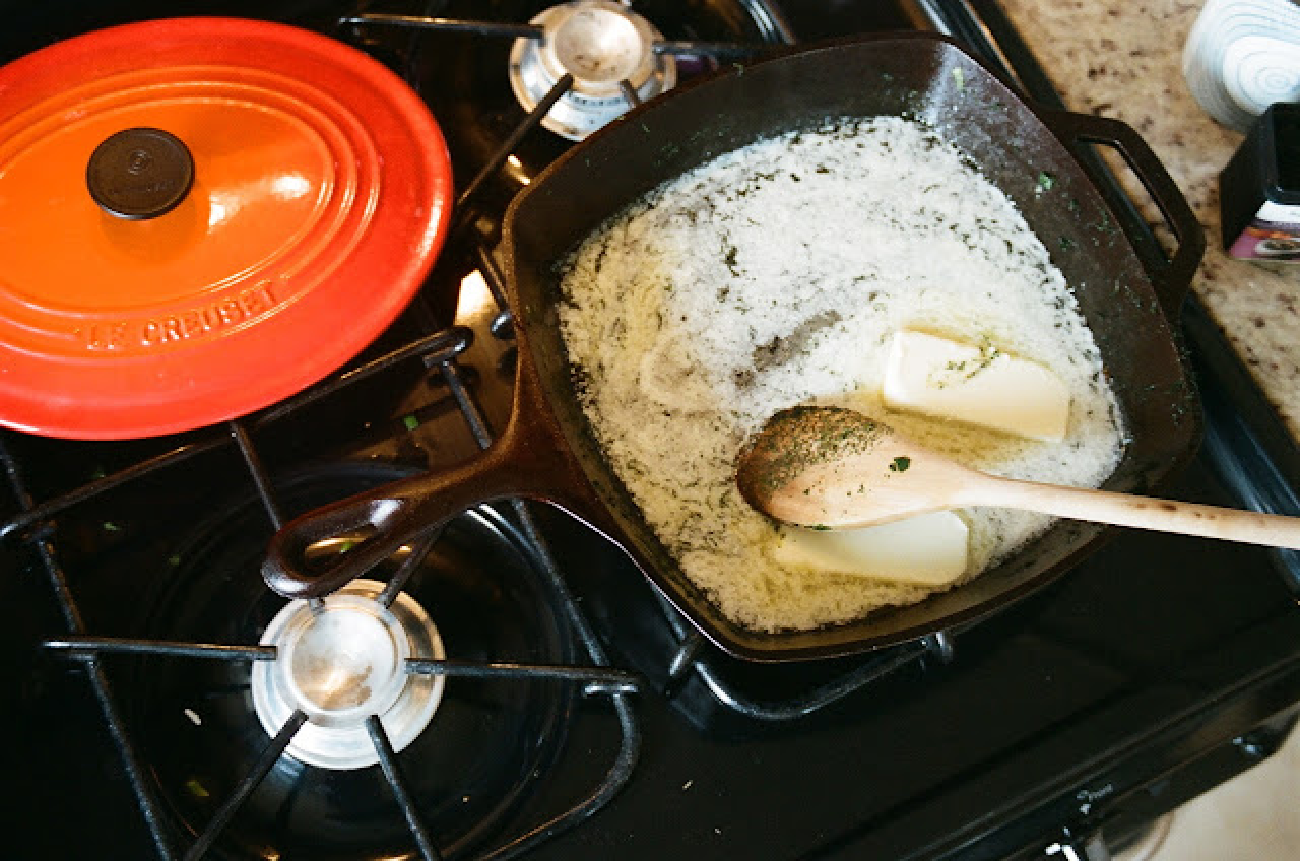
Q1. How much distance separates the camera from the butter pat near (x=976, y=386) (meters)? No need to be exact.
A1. It's about 0.72 meters away.

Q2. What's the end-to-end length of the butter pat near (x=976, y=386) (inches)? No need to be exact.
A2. 3 inches or so.

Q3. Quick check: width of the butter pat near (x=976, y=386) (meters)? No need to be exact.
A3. The butter pat near (x=976, y=386): about 0.03 meters.

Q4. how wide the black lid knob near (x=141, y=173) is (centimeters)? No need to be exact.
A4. roughly 4 centimeters

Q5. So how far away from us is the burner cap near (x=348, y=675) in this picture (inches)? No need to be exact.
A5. It's roughly 25 inches from the lens.

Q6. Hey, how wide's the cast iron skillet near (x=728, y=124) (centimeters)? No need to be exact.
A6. Around 26 centimeters, I'd say.

